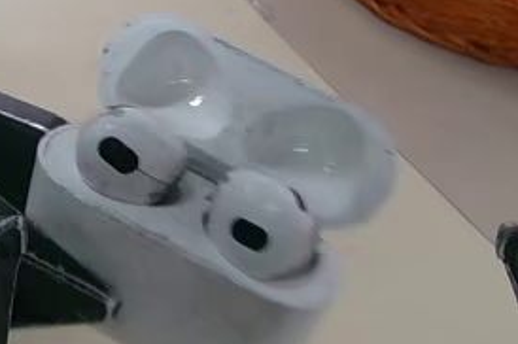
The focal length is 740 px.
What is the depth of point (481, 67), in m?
0.44
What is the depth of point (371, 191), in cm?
11.7
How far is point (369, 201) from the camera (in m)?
0.12
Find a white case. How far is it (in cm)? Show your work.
Location: (182, 286)
Edges: (121, 340), (272, 65)
Apparent size = sqrt((272 - 121)^2 + (340 - 65)^2) = 314 px
Physical size ≈ 5.1 cm
Distance = focal length * physical size / apparent size = 740 * 5.1 / 314 = 12.0 cm
